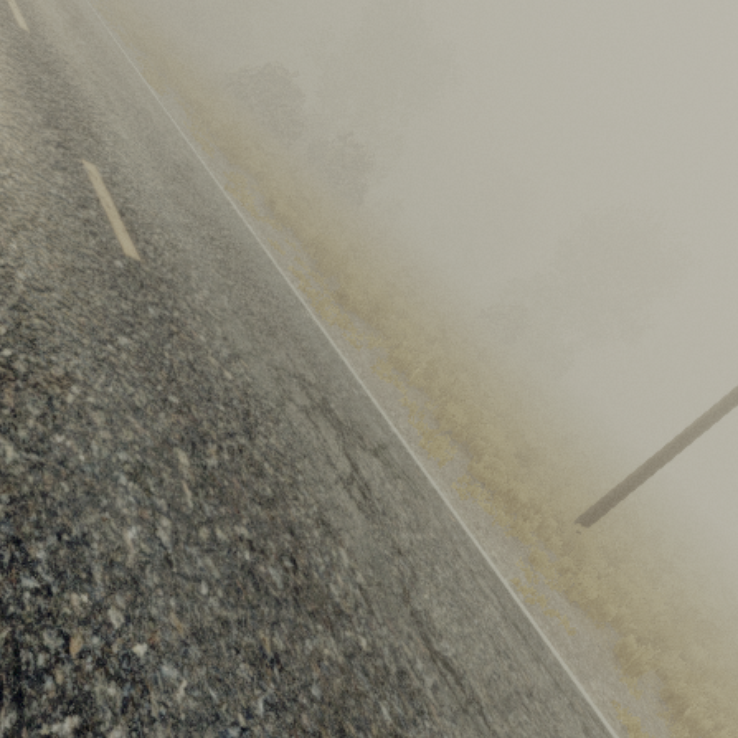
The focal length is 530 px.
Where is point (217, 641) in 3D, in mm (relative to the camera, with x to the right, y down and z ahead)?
(-816, 1482, 2765)

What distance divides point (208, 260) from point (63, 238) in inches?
95.8

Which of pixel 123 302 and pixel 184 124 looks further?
pixel 184 124

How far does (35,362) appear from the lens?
3.61 metres

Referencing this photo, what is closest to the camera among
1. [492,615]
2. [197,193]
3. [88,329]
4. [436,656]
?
[436,656]

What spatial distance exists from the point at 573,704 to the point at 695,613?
27.6ft

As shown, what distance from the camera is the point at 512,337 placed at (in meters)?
32.9

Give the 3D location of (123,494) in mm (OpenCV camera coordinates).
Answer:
(-1461, 765, 3175)

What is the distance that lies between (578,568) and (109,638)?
8388 mm

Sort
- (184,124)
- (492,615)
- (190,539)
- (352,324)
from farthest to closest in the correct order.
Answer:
(184,124) → (352,324) → (492,615) → (190,539)

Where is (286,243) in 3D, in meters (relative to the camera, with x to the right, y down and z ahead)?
(-1.94, -2.93, 13.19)

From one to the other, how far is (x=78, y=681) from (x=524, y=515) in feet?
26.1

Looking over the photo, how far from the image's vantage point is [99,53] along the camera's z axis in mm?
13794

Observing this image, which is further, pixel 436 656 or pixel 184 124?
pixel 184 124

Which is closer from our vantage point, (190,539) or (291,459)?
(190,539)

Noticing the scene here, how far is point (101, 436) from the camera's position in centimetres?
345

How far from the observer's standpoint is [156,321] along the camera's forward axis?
5.12 m

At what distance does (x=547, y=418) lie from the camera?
64.8 ft

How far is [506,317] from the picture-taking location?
33276mm

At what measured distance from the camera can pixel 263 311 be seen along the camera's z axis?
7.50 meters

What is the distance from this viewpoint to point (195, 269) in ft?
22.6
